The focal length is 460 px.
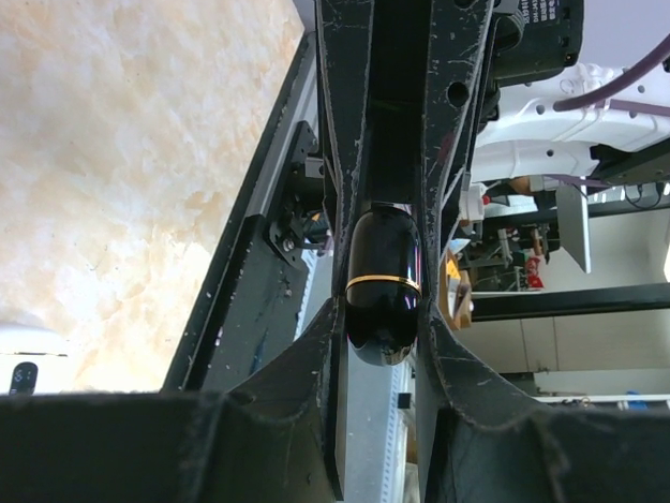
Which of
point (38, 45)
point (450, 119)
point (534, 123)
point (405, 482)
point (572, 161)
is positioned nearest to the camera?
point (450, 119)

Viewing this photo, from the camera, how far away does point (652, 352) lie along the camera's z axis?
417.0cm

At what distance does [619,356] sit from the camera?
14.115ft

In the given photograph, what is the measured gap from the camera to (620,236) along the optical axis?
15.819 ft

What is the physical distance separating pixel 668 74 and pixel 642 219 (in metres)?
5.44

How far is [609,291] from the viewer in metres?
4.22

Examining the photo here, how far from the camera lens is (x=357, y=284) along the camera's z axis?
0.13m

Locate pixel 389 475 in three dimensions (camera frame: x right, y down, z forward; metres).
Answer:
(0.093, 0.379, 0.774)

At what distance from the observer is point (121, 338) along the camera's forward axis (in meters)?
0.33

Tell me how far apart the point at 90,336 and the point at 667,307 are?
16.010 ft

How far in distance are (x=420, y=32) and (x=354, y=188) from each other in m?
0.06

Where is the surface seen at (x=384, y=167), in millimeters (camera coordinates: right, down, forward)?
(18, -30, 167)

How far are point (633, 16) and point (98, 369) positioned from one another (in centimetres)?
78.7

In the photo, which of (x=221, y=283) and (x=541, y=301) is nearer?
(x=221, y=283)

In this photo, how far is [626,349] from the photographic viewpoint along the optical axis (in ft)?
13.91

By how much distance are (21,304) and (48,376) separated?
0.05 metres

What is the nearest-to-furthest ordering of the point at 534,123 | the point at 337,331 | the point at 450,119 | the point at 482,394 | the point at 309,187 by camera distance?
the point at 482,394 < the point at 337,331 < the point at 450,119 < the point at 534,123 < the point at 309,187

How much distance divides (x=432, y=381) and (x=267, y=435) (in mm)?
50

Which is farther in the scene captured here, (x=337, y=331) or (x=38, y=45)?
(x=38, y=45)

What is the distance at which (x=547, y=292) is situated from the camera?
4.41 meters

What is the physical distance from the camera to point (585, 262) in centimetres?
105.0

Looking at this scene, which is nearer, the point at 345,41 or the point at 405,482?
the point at 345,41

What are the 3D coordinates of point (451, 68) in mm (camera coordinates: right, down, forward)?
(41, -64, 159)
